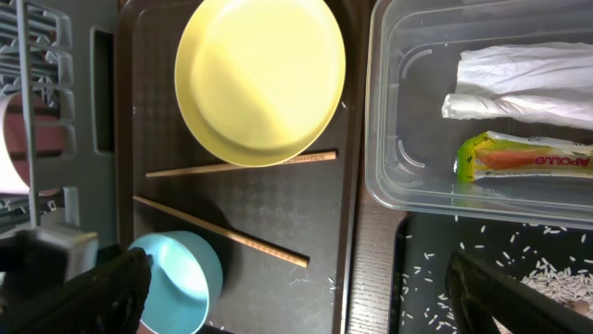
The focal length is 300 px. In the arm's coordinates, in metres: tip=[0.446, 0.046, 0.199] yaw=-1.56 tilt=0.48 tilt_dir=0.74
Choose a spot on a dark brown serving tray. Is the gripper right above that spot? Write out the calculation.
Dark brown serving tray: pixel (287, 203)
Where the gripper would land: (365, 187)
Offset right in the image ≈ -0.079 m
Offset up in the image ≈ -0.022 m
Image right, in the arm's axes = (cos(yaw), sin(yaw)) = (cos(-1.56), sin(-1.56)) = (0.011, -1.000)
Image up, in the arm's axes = (-sin(yaw), cos(yaw)) = (1.000, 0.011)
Move = offset right × image right + offset up × image up = -0.079 × (0.011, -1.000) + (-0.022) × (1.000, 0.011) = (-0.023, 0.079) m
Target = tip + move = (0.446, 0.046) + (-0.023, 0.079) = (0.423, 0.125) m
Length of the move = √((-0.023)² + 0.079²) = 0.082 m
Lined up (within 0.02 m)? 0.082 ≥ 0.02, so no
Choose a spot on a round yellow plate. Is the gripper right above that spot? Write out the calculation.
Round yellow plate: pixel (260, 63)
Where the gripper would land: (365, 187)
Offset right in the image ≈ -0.108 m
Offset up in the image ≈ 0.122 m
Image right, in the arm's axes = (cos(yaw), sin(yaw)) = (cos(-1.56), sin(-1.56)) = (0.011, -1.000)
Image up, in the arm's axes = (-sin(yaw), cos(yaw)) = (1.000, 0.011)
Move = offset right × image right + offset up × image up = -0.108 × (0.011, -1.000) + 0.122 × (1.000, 0.011) = (0.121, 0.109) m
Target = tip + move = (0.446, 0.046) + (0.121, 0.109) = (0.567, 0.155) m
Length of the move = √(0.121² + 0.109²) = 0.163 m
Lined up (within 0.02 m)? 0.163 ≥ 0.02, so no
